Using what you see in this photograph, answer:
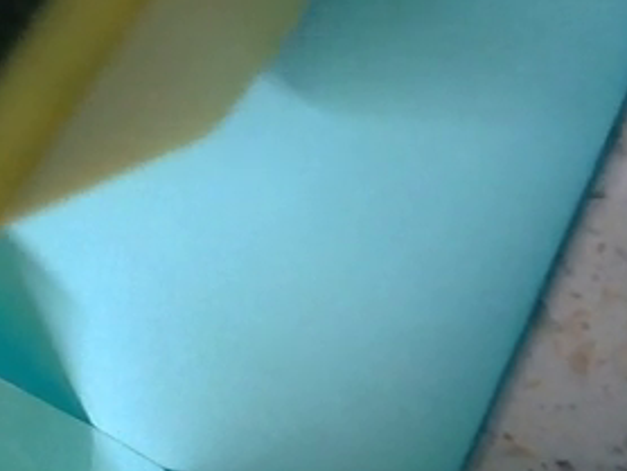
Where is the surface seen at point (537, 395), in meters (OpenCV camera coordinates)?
(0.019, 0.014, 0.081)

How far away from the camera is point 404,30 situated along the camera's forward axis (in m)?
0.086

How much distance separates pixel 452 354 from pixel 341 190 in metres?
0.019

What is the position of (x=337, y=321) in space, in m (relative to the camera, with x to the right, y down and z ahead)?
(0.002, 0.008, 0.088)

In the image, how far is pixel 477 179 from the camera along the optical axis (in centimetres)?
8.3

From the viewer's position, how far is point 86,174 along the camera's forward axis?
6.2cm

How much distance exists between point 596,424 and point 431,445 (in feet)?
0.047

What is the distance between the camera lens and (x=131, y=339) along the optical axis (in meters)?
0.097

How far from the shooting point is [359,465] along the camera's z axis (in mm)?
87

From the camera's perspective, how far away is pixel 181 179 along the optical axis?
0.312 ft

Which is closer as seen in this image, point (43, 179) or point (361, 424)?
point (43, 179)

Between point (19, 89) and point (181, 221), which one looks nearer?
point (19, 89)

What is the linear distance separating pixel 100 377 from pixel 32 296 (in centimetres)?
1.4

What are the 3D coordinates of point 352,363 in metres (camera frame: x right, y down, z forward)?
(0.004, 0.013, 0.087)

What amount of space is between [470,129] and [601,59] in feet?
0.039

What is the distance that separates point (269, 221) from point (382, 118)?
15mm

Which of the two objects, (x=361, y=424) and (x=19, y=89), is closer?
(x=19, y=89)

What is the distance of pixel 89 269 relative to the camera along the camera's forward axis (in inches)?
3.93

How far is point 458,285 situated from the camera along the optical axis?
84 mm

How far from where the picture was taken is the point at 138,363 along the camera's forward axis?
0.097 meters
